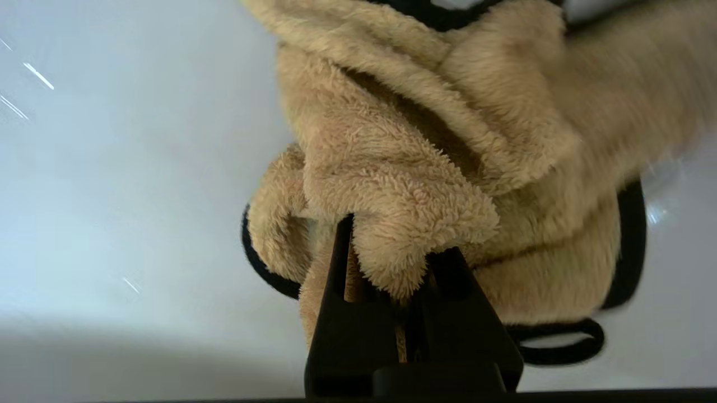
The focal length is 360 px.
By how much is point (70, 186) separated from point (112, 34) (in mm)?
66

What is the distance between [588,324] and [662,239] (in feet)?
0.166

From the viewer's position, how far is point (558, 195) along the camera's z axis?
121 mm

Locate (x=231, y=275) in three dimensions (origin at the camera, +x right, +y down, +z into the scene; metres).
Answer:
(-0.059, 0.033, 0.166)

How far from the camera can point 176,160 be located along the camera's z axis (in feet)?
0.485

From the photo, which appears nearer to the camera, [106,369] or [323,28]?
[323,28]

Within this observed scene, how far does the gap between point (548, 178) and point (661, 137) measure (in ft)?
0.153

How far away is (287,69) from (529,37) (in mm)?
77

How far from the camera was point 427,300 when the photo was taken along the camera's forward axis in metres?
0.082

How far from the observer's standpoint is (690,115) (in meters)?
0.124

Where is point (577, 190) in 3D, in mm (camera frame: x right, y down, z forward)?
(74, -4, 122)

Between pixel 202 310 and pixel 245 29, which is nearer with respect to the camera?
pixel 245 29

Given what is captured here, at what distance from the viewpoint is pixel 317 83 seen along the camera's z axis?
112 mm

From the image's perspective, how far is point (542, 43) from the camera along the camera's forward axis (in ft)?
0.376

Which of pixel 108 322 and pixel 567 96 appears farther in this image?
pixel 108 322

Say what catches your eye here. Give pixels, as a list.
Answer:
- towel (419, 140)

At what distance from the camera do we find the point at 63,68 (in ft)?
0.435

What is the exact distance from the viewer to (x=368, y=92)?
11.0 cm
